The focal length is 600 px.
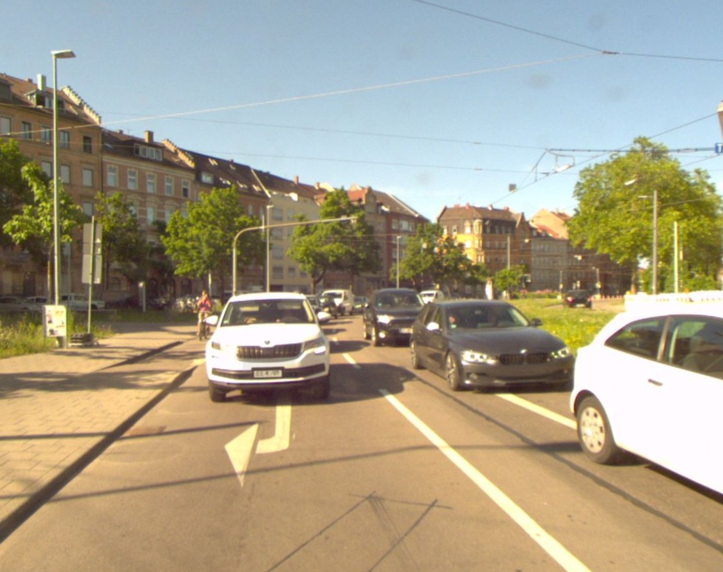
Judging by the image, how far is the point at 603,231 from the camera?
206ft

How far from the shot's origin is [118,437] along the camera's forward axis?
22.6ft

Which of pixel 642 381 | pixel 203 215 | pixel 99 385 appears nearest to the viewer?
pixel 642 381

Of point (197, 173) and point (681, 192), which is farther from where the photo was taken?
point (197, 173)

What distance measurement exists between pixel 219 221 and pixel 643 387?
155 ft

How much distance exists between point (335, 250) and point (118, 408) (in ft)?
175

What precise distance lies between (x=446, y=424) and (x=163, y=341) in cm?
1576

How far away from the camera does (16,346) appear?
14.8 meters

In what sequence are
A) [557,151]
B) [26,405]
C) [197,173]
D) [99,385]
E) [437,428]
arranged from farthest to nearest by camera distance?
[197,173]
[557,151]
[99,385]
[26,405]
[437,428]

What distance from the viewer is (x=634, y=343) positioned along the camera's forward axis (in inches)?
207

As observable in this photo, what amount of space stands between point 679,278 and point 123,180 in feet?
169

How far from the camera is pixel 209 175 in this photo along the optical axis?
72.1 m

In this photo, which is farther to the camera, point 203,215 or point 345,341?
point 203,215

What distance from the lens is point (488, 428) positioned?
7414 millimetres

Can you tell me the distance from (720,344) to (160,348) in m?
16.7

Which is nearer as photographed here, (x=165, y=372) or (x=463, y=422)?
(x=463, y=422)

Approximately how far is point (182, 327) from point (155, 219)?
39703mm

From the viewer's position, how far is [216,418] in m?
8.16

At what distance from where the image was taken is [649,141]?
6684cm

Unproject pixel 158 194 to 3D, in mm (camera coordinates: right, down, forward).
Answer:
(-23050, -10070, 64654)

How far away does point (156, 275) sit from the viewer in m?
64.2

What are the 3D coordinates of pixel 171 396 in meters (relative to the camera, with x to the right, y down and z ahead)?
(-3.46, 1.97, 10.24)

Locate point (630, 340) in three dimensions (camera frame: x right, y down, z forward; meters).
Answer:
(2.15, 0.46, 5.19)
